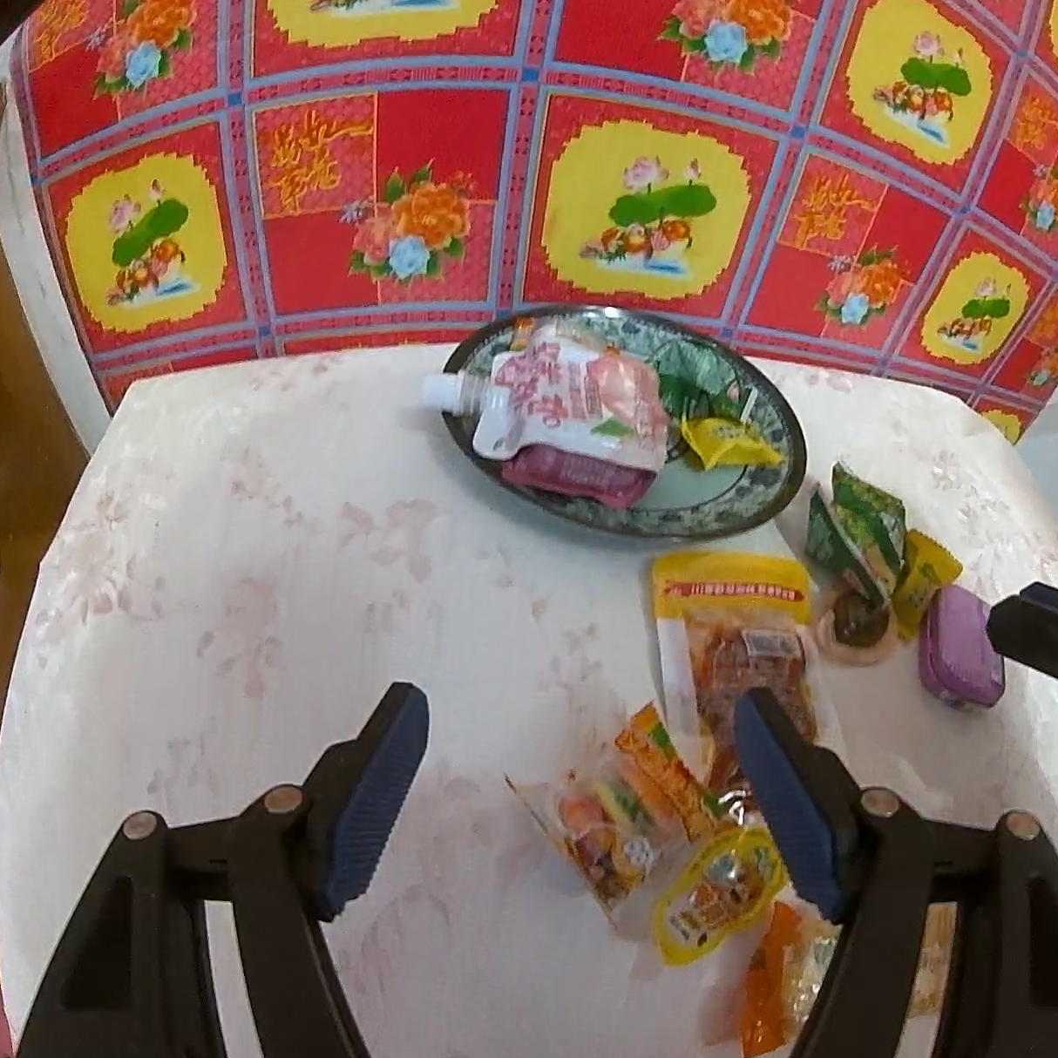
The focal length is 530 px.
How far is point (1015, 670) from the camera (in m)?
0.202
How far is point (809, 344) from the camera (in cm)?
33.8
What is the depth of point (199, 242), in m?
0.203
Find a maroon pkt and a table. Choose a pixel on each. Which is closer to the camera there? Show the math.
Maroon pkt: pixel (579, 475), depth ≈ 19.8 cm
Table: pixel (252, 569), depth ≈ 17.7 cm
Compare the depths: 17.7 < 19.8
Answer: table
